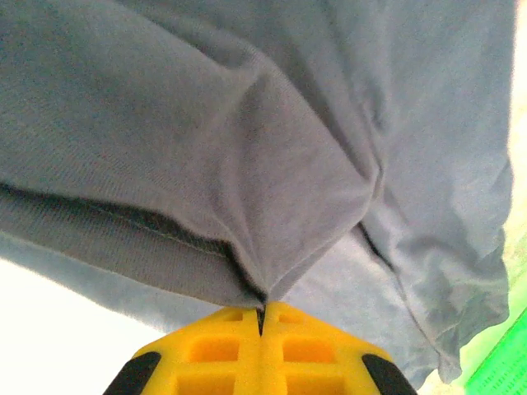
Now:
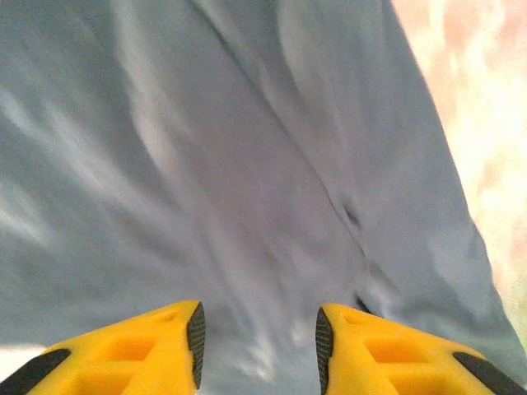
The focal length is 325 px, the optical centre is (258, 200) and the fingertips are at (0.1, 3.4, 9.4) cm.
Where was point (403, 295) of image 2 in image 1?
[414, 229]
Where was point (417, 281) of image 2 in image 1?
[433, 215]
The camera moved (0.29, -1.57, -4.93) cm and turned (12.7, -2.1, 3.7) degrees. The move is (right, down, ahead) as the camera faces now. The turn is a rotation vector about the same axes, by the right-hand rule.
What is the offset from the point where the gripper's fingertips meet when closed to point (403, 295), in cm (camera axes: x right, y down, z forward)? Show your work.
Match in image 1: (414, 229)
Lens distortion: small
With the camera's turn undone = (414, 229) rotated by (-12.7, 2.1, -3.7) degrees = (440, 294)
Shift in x = 440 - 403 = 37 px
Pixels from centre = 440 - 258 = 182 px
Depth = (focal length · move right - pixels from centre · move ahead) / shift = (325 · 0.29 - 182 · (-4.93)) / 37 = (94.25 - (-897.26)) / 37 = 991.51 / 37 = 26.8 cm
Right of the camera ≈ 12.1 cm
Down from the camera ≈ 8.0 cm
From the fingertips = (right, down, depth) - fingertips = (12.1, 8.0, 26.8) - (0.1, 3.4, 9.4) = (12.0, 4.6, 17.4) cm
If I closed now, would that point be between the fingertips? no
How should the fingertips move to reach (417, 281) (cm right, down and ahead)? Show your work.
Match in image 1: (433, 215)
Lens distortion: small
With the camera's turn undone = (433, 215) rotated by (-12.7, 2.1, -3.7) degrees = (458, 278)
Shift in x = 458 - 417 = 41 px
Pixels from centre = 458 - 258 = 200 px
Depth = (focal length · move right - pixels from centre · move ahead) / shift = (325 · 0.29 - 200 · (-4.93)) / 41 = (94.25 - (-986)) / 41 = 1080.25 / 41 = 26.3 cm
Right of the camera ≈ 13.1 cm
Down from the camera ≈ 6.7 cm
From the fingertips = (right, down, depth) - fingertips = (13.1, 6.7, 26.3) - (0.1, 3.4, 9.4) = (13.0, 3.3, 16.9) cm
If I closed now, would that point be between the fingertips? no
